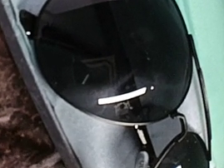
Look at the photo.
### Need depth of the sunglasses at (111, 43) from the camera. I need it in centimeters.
9.1 cm

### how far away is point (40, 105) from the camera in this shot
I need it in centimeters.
10.0 cm

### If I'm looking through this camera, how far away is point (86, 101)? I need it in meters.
0.091 m

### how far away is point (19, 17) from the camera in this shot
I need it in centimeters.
8.3 cm

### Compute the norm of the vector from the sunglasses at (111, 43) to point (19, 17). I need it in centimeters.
3.0 cm

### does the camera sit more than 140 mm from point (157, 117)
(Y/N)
N

